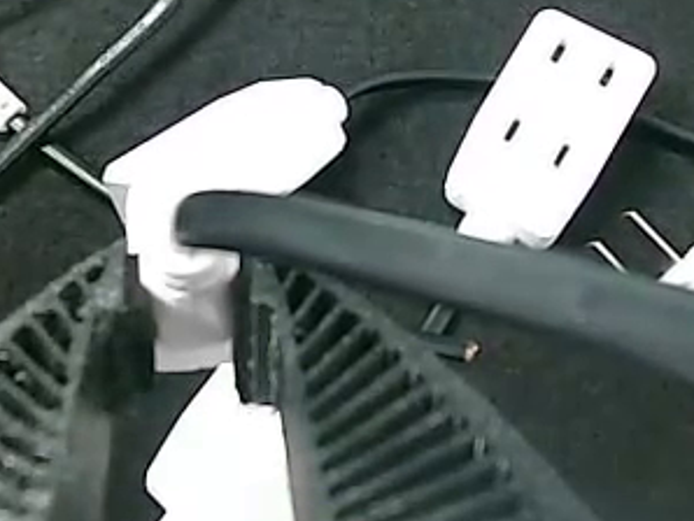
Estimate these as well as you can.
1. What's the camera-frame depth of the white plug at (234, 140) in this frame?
Depth: 23.2 centimeters.
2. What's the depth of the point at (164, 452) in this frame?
Depth: 20.4 centimeters.
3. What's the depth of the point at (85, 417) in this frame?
Depth: 10.6 centimeters.
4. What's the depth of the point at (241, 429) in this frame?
Depth: 21.0 centimeters.
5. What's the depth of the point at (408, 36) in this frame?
Depth: 26.8 centimeters.
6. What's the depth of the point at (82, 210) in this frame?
Depth: 24.8 centimeters.
